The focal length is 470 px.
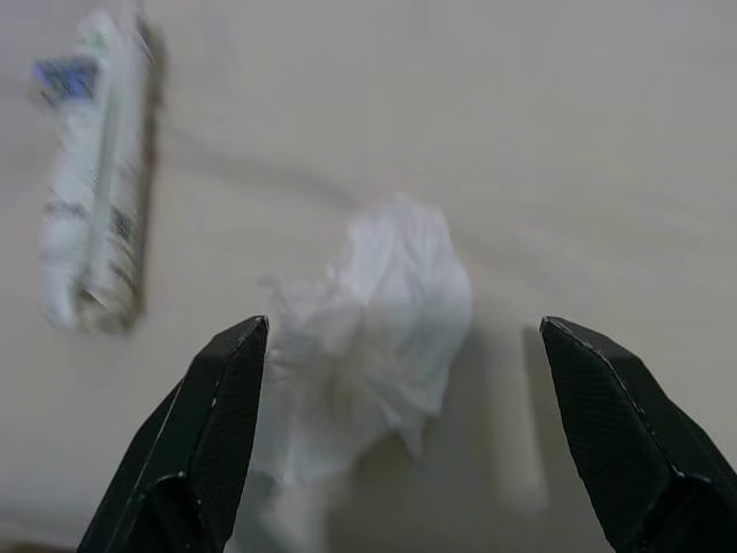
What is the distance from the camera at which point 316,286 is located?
151 mm

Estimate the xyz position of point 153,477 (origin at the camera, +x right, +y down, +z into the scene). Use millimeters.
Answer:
(-29, 28, 64)

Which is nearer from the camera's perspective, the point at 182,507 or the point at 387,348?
the point at 182,507

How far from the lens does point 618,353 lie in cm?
8.4

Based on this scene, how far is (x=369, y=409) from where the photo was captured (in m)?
0.13

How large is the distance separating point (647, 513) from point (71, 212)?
179 millimetres

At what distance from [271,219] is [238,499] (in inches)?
4.19

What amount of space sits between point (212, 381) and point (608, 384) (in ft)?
0.22

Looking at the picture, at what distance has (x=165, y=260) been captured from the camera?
0.17m

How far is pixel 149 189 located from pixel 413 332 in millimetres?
122

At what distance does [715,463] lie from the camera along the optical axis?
0.214 feet

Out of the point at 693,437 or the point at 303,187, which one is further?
the point at 303,187

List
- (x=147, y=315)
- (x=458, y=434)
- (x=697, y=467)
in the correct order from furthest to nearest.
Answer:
(x=147, y=315) → (x=458, y=434) → (x=697, y=467)

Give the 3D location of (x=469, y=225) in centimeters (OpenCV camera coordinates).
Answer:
(3.4, -1.6, 15.7)

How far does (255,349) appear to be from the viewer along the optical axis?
100 millimetres

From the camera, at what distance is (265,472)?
132 mm

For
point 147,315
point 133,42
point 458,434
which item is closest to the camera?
point 458,434

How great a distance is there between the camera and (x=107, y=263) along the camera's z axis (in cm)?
15.7

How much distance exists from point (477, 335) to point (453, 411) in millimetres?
23

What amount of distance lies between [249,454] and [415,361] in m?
0.06

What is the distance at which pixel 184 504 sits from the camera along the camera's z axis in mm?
66

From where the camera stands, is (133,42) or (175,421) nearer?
(175,421)

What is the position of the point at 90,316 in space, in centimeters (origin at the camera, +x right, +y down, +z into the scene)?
(-9.2, 1.5, 15.6)
